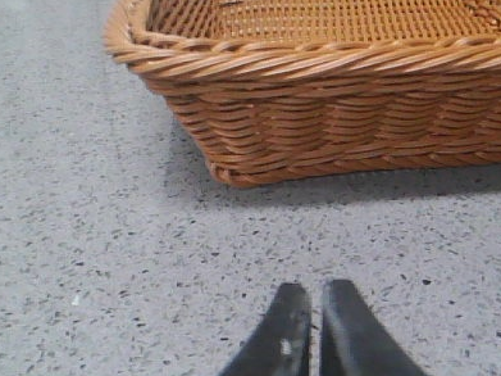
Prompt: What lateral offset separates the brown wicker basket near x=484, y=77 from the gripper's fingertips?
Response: right by 6.1 cm

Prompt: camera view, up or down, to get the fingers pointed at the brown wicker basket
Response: up

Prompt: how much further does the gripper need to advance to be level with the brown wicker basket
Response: about 11.7 cm

